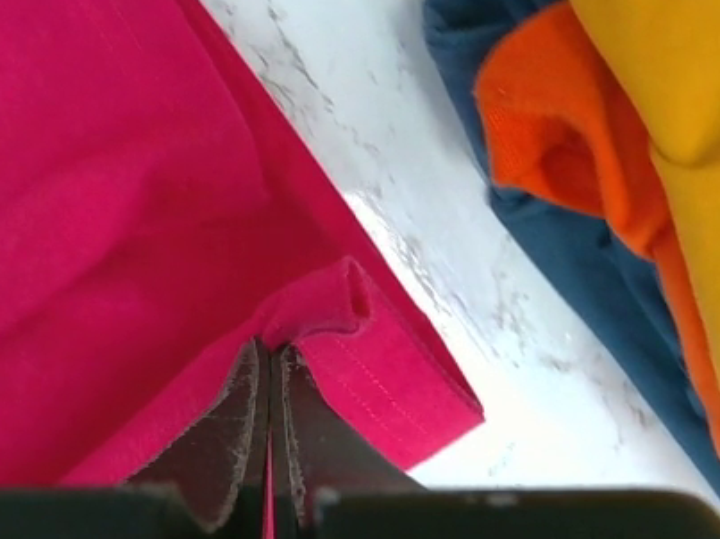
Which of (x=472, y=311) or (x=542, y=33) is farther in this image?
(x=472, y=311)

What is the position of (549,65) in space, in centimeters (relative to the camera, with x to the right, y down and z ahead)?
(4.2, -4.6, 16.1)

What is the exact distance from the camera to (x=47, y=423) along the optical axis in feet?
0.635

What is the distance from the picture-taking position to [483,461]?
22.5 cm

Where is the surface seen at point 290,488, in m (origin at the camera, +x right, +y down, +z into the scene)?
(-0.008, 0.024, 0.076)

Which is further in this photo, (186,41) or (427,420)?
(427,420)

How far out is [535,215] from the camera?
206 mm

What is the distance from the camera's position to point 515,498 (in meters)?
0.035

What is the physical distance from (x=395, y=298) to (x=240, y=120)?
68mm

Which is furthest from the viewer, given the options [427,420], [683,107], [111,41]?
[427,420]

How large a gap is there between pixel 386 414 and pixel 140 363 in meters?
0.072

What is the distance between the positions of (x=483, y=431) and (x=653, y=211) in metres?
0.091

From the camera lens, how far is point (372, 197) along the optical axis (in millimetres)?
204

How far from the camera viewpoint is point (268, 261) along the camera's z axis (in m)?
0.197

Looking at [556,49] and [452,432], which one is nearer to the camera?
[556,49]

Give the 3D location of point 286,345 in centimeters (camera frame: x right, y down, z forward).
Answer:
(-1.5, 1.5, 14.2)

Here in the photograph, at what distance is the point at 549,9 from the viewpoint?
165 millimetres

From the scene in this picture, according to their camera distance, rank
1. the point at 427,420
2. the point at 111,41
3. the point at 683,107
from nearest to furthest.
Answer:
1. the point at 683,107
2. the point at 111,41
3. the point at 427,420

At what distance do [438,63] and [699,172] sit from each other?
0.225 ft

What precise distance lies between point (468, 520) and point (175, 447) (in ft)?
0.210

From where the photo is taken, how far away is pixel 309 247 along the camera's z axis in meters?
0.198

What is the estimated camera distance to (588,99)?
0.158 metres
